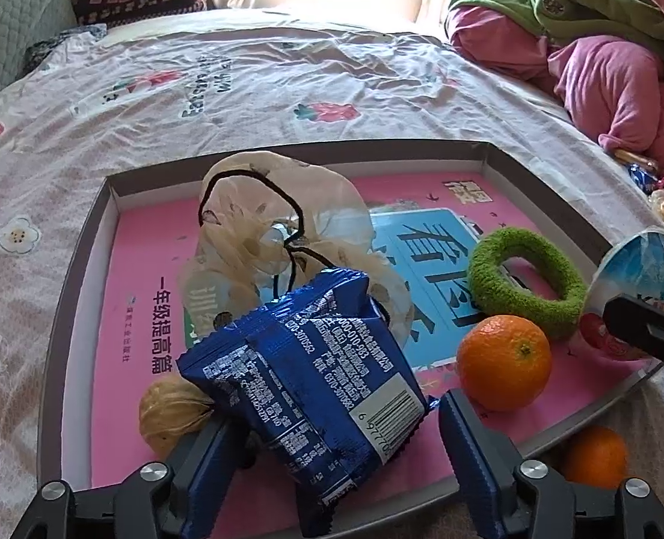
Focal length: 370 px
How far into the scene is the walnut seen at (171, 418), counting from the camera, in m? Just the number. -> 0.105
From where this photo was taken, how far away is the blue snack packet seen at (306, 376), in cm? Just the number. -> 9.9
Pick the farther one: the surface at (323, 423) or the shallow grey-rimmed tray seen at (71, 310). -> shallow grey-rimmed tray seen at (71, 310)
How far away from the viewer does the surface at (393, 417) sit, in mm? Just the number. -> 104
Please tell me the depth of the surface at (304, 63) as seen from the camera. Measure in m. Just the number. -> 0.511
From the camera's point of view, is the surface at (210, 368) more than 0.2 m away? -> Nope.
